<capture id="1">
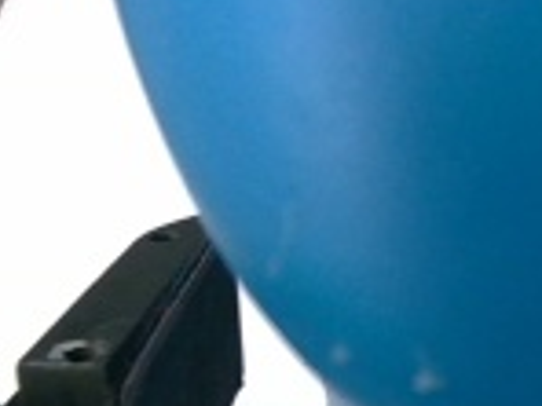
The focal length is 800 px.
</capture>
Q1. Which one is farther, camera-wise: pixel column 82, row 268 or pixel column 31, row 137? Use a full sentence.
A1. Comparing how far pixel column 82, row 268 and pixel column 31, row 137 are from the camera, the farther is pixel column 31, row 137.

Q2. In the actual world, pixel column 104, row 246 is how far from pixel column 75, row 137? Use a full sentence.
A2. The real-world distance between pixel column 104, row 246 and pixel column 75, row 137 is approximately 0.062 meters.

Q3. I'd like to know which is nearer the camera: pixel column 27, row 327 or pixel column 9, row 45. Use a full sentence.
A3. Between pixel column 27, row 327 and pixel column 9, row 45, the one more in the foreground is pixel column 27, row 327.

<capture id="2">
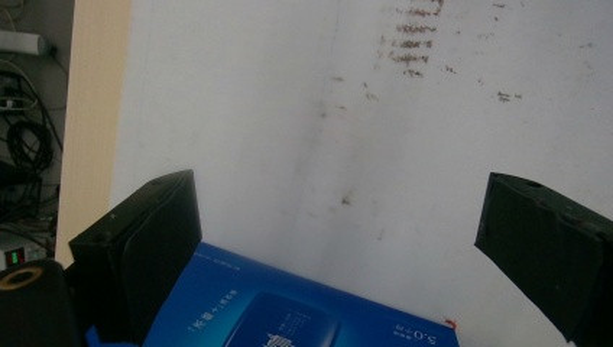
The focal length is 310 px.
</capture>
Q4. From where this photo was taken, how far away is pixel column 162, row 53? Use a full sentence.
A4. From the viewpoint of this photo, pixel column 162, row 53 is 0.297 meters away.

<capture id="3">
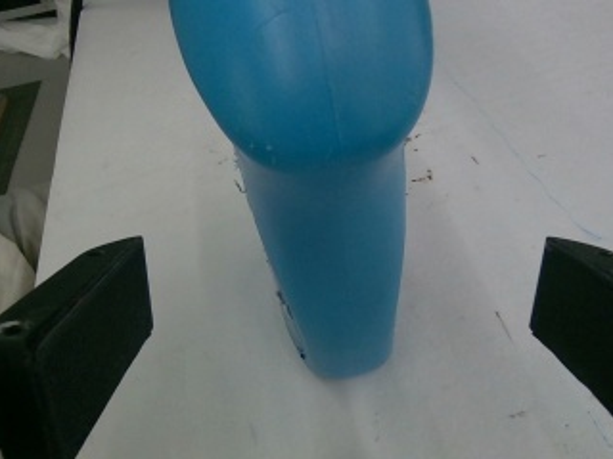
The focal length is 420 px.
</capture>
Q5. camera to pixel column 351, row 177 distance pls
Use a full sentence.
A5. In camera coordinates, pixel column 351, row 177 has a depth of 0.082 meters.

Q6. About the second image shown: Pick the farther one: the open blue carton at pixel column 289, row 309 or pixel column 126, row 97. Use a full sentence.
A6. Of the open blue carton at pixel column 289, row 309 and pixel column 126, row 97, the one with the larger depth is pixel column 126, row 97.

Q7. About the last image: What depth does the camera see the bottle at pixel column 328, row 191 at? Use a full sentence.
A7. Looking through the camera, the bottle at pixel column 328, row 191 is about 0.086 meters away.

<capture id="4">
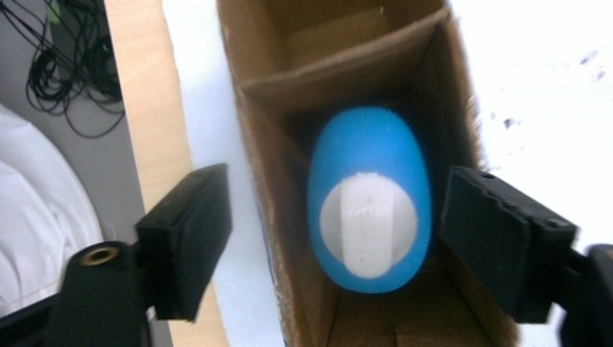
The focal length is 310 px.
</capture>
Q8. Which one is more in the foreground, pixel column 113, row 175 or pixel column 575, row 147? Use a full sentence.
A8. Looking at pixel column 113, row 175 and pixel column 575, row 147, what sits nearer the lens is pixel column 575, row 147.

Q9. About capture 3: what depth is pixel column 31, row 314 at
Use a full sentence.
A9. The z-distance from the camera to pixel column 31, row 314 is 0.063 meters.

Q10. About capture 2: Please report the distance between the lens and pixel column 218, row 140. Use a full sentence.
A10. Pixel column 218, row 140 has a depth from the camera of 0.292 meters.

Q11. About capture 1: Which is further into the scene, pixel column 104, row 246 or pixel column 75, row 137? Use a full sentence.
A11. Between pixel column 104, row 246 and pixel column 75, row 137, the greater distance from the camera belongs to pixel column 75, row 137.

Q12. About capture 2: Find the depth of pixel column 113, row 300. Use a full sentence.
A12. Relative to the camera, pixel column 113, row 300 sits at a depth of 0.063 meters.

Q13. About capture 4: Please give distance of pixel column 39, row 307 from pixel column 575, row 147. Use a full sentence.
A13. The estimated distance from pixel column 575, row 147 to pixel column 39, row 307 is 0.344 meters.

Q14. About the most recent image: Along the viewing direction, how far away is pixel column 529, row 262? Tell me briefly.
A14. Pixel column 529, row 262 sits 0.067 meters from the camera.

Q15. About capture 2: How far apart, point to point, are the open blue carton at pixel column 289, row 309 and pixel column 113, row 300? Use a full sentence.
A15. The vector from the open blue carton at pixel column 289, row 309 to pixel column 113, row 300 has a length of 0.185 meters.

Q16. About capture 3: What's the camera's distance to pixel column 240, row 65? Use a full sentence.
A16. The estimated depth of pixel column 240, row 65 from the camera is 0.072 meters.

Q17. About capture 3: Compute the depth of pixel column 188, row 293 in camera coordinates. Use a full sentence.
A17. The estimated depth of pixel column 188, row 293 from the camera is 0.228 meters.

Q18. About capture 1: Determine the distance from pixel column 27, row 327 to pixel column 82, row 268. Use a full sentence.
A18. Pixel column 27, row 327 and pixel column 82, row 268 are 0.023 meters apart.

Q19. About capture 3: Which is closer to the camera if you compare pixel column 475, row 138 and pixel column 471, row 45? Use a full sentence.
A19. Of pixel column 475, row 138 and pixel column 471, row 45, nearest the camera position is pixel column 475, row 138.

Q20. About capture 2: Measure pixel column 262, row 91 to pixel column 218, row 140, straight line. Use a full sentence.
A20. Pixel column 218, row 140 lies at a distance from pixel column 262, row 91 of about 0.062 meters.

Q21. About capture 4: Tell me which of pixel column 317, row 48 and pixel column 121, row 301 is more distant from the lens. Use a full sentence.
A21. Of pixel column 317, row 48 and pixel column 121, row 301, the camera is farther from pixel column 317, row 48.

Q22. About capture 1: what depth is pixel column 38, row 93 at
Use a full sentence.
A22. Looking through the camera, pixel column 38, row 93 is about 0.329 meters away.

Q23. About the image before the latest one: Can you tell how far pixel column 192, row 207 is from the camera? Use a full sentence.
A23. From where the picture was taken, pixel column 192, row 207 is about 0.264 meters away.

